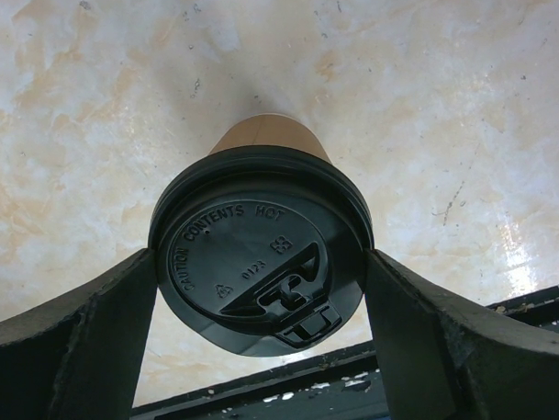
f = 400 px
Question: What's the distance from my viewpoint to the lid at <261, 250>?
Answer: approximately 14.4 cm

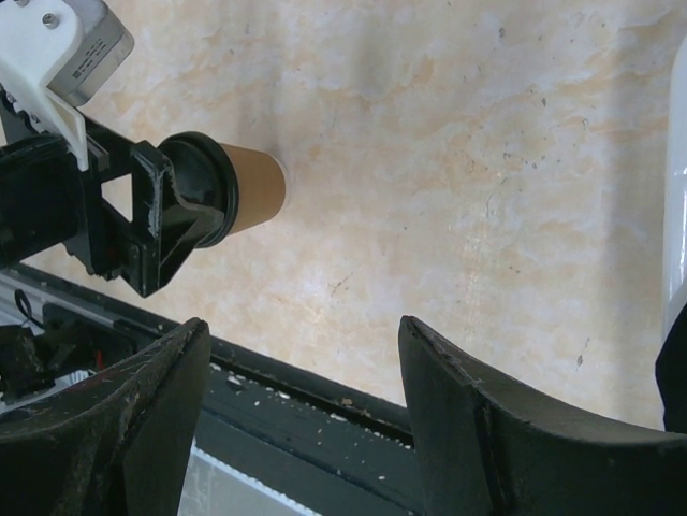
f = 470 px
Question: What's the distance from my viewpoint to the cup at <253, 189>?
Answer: approximately 36.3 cm

